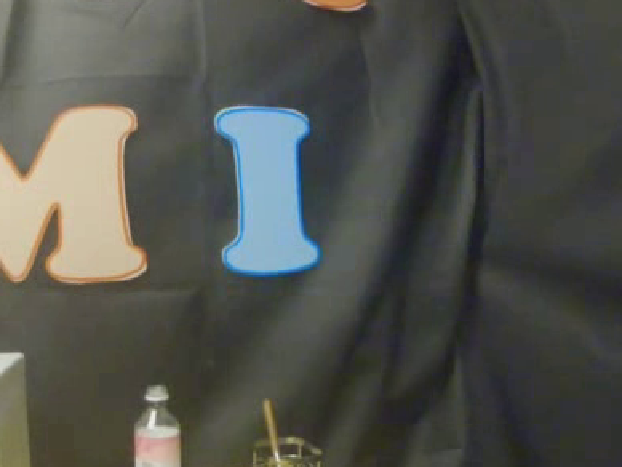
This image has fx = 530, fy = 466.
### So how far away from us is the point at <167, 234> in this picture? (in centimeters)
About 73.1 centimeters from the camera.

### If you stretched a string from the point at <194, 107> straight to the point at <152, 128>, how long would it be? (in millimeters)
Estimated: 79 millimeters.

